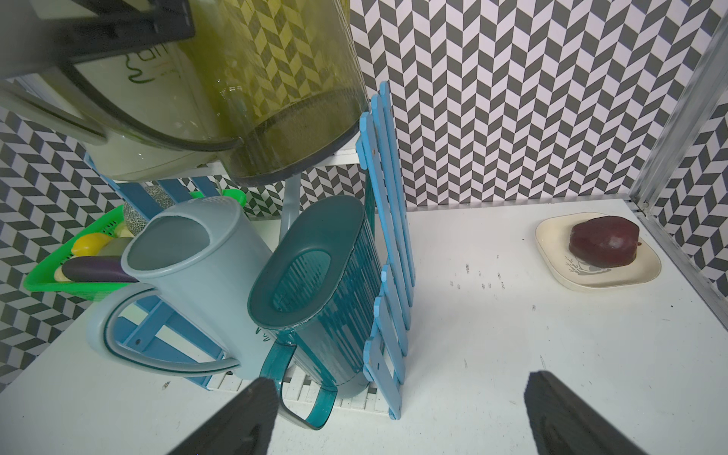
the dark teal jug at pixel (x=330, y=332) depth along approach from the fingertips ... 4.1 inches.
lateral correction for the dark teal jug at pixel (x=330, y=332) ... Left.
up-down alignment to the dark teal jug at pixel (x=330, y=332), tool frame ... 3.4 inches down.
